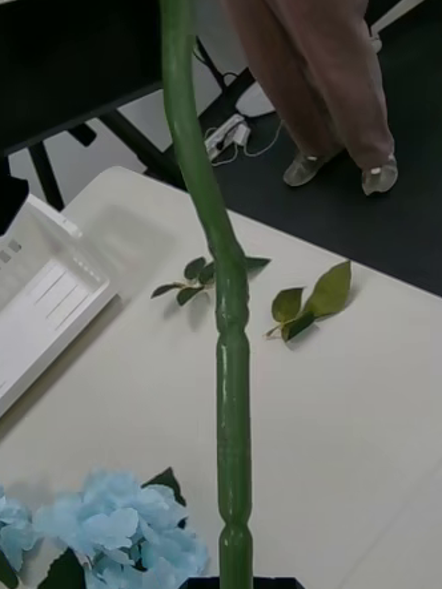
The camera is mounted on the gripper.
The depth of the point at x=205, y=444 is 53 cm.
From the lens, the point at x=356, y=214 is about 176 cm away.
The point at x=437, y=107 sits 188 cm from the camera.
The distance from the camera to the point at x=321, y=208 is 187 cm.
The point at x=173, y=311 lies at roughly 69 cm from the camera.
